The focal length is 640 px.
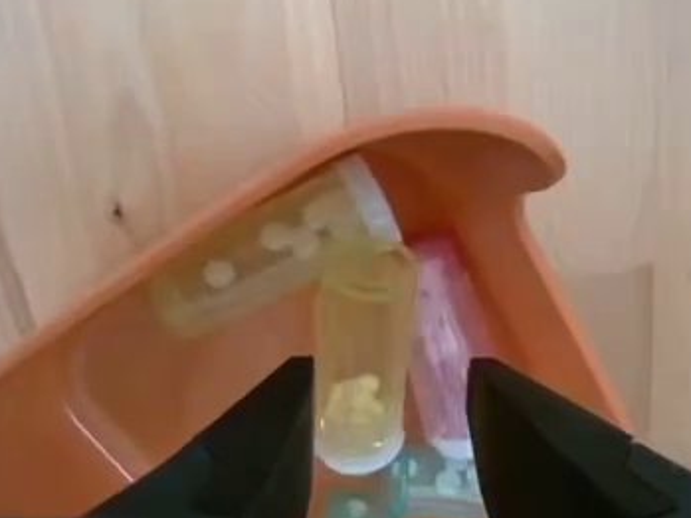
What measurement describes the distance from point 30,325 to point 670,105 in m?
0.192

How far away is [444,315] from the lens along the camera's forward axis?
18.5 centimetres

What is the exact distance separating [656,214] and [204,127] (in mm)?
138

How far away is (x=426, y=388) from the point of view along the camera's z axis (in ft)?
0.617

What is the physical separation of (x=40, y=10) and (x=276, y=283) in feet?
0.285

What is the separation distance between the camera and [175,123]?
6.45 inches

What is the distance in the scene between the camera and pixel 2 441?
0.577 feet

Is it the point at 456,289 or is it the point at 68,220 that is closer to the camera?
the point at 68,220

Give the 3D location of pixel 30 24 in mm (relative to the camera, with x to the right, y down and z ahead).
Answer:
(-74, -55, 151)

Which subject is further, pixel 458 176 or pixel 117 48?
pixel 458 176

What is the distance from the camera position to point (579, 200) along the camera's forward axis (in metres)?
0.193

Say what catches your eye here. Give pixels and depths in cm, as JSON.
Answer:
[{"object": "orange bin", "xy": [6, 422], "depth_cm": 17.6}]

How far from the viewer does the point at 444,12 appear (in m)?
0.169

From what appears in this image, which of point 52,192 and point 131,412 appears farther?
point 131,412

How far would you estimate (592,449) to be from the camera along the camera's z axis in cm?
7.3

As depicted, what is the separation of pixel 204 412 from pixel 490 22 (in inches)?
5.35

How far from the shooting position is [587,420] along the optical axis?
8.2cm

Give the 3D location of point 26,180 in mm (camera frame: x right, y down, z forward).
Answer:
(-80, -20, 161)
